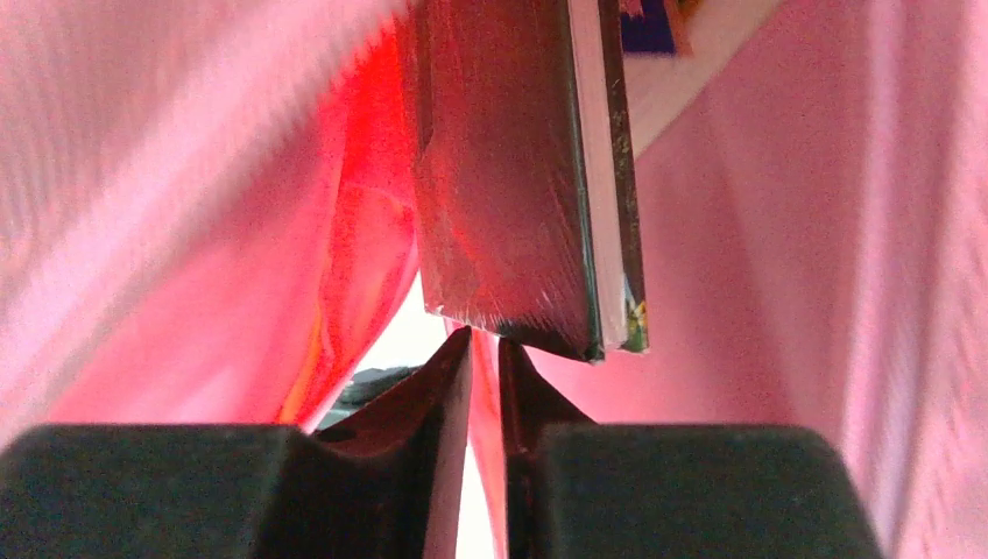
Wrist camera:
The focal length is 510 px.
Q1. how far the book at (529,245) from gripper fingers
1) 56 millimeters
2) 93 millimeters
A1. 1) 56 millimeters

